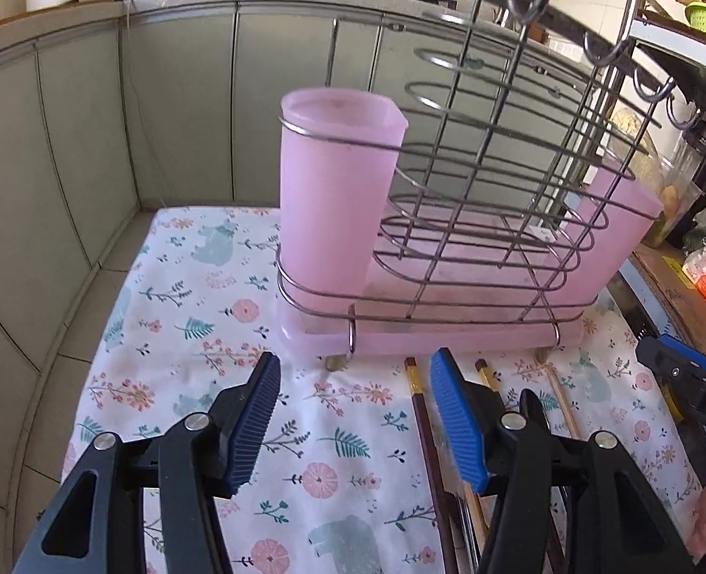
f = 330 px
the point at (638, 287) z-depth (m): 0.389
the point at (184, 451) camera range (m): 0.063
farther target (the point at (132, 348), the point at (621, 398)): point at (621, 398)
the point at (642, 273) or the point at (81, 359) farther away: point at (81, 359)
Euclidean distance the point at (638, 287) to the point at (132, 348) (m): 0.643
